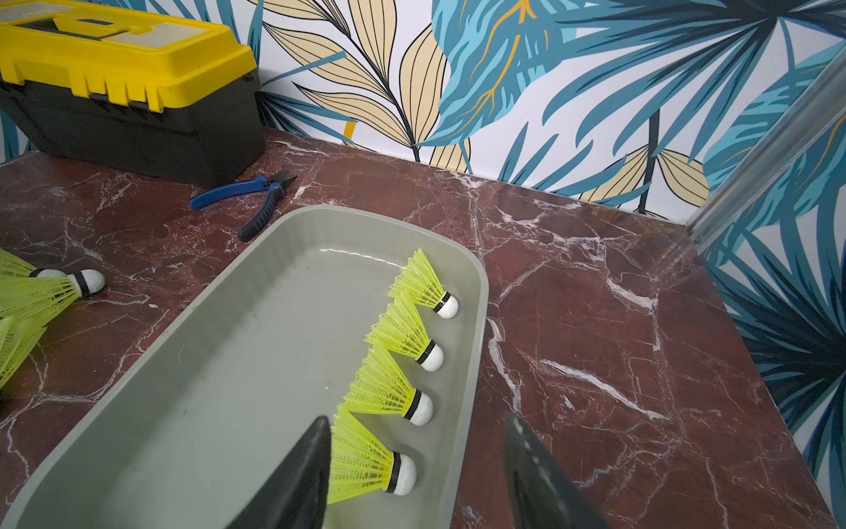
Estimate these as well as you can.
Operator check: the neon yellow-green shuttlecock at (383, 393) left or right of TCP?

left

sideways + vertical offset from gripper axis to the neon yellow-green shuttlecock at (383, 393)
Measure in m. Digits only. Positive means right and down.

-0.030, 0.122

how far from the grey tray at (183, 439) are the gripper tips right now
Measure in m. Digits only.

0.273

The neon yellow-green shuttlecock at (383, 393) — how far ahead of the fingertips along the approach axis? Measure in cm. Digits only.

11.9

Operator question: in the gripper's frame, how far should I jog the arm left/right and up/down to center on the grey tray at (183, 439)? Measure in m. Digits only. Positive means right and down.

-0.201, 0.154

